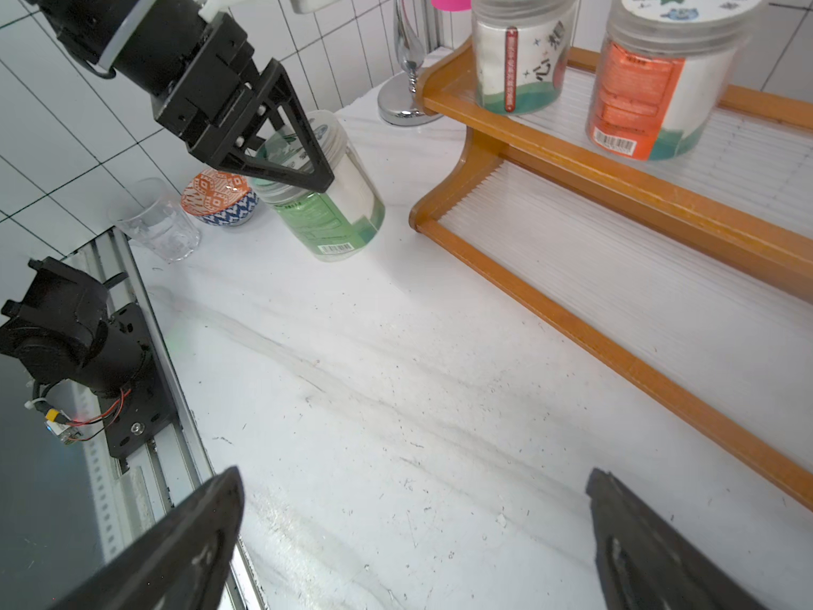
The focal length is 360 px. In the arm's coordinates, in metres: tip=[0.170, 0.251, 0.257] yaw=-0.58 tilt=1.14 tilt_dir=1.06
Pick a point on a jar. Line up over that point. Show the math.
Jar: at (336, 219)
Spot straight below the gripper: (459, 560)
Error right in the image ≈ -0.077 m
Error up in the image ≈ 0.202 m
Image right, in the arm's axes = (cos(yaw), sin(yaw)) = (cos(-0.58), sin(-0.58)) = (0.836, -0.548)
Image up, in the arm's axes = (-sin(yaw), cos(yaw)) = (0.548, 0.836)
Move = error right · image right + error up · image up = -0.077 · (0.836, -0.548) + 0.202 · (0.548, 0.836) = (0.046, 0.211) m
Target = tip + move = (0.170, 0.251) + (0.046, 0.211) = (0.216, 0.462) m
Length of the move = √(0.046² + 0.211²) = 0.216 m
Lined up before the move (within 0.02 m)? 0.216 ≥ 0.02, so no
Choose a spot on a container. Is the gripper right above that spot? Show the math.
Container: at (680, 17)
Spot straight below the gripper: (459, 560)
Error right in the image ≈ 0.157 m
Error up in the image ≈ 0.227 m
Image right, in the arm's axes = (cos(yaw), sin(yaw)) = (cos(-0.58), sin(-0.58)) = (0.836, -0.548)
Image up, in the arm's axes = (-sin(yaw), cos(yaw)) = (0.548, 0.836)
Move = error right · image right + error up · image up = 0.157 · (0.836, -0.548) + 0.227 · (0.548, 0.836) = (0.256, 0.104) m
Target = tip + move = (0.170, 0.251) + (0.256, 0.104) = (0.426, 0.355) m
Length of the move = √(0.256² + 0.104²) = 0.276 m
Lined up (within 0.02 m)? 0.276 ≥ 0.02, so no
